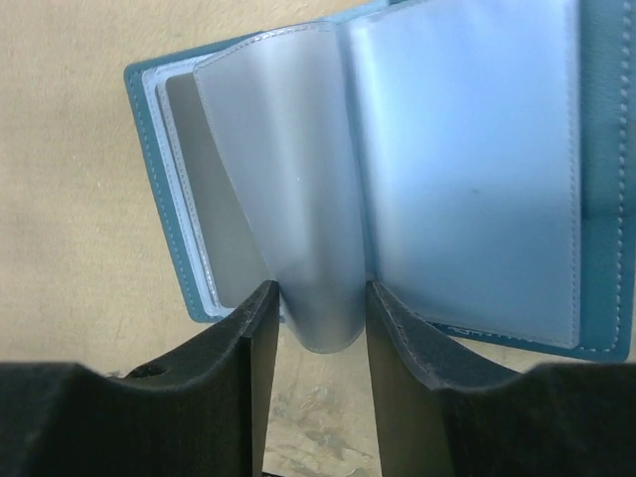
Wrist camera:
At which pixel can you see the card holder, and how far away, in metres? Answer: <493, 199>, 0.120 m
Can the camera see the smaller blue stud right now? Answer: no
